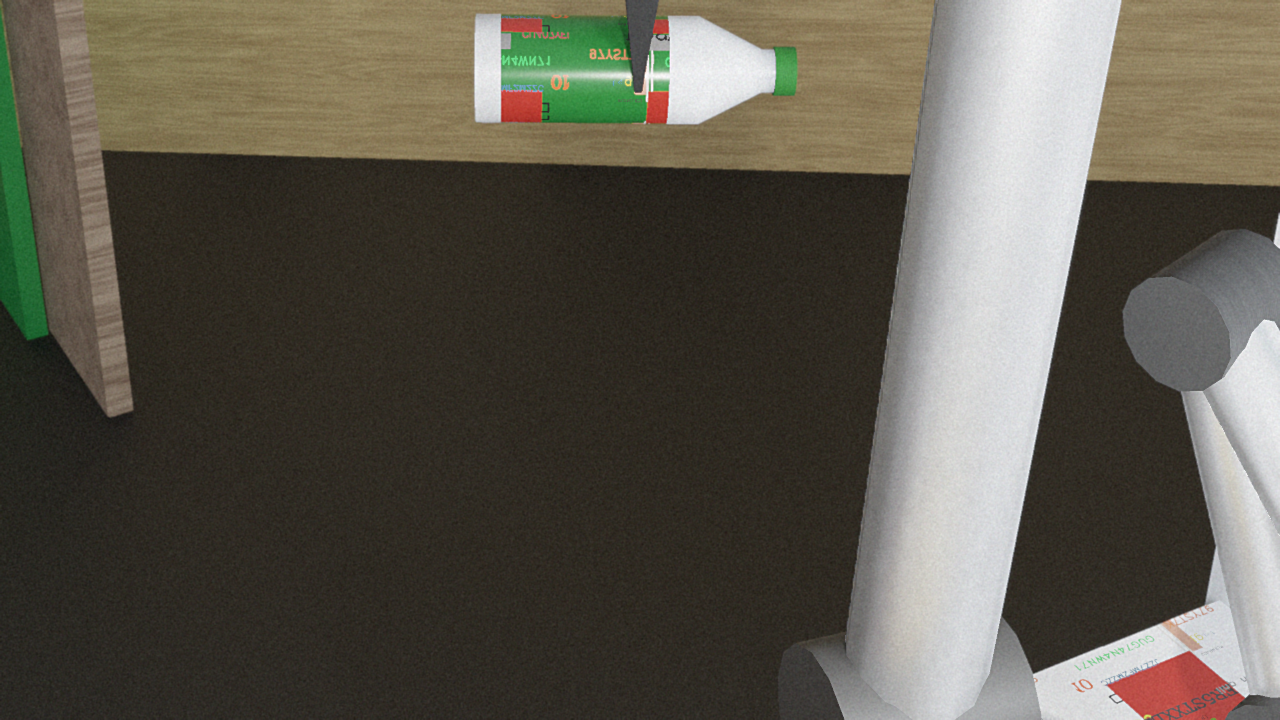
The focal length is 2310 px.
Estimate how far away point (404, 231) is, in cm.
384.3
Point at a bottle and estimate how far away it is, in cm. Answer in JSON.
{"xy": [600, 72], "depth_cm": 136.9}
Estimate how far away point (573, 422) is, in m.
3.379
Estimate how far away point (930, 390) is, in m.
1.009
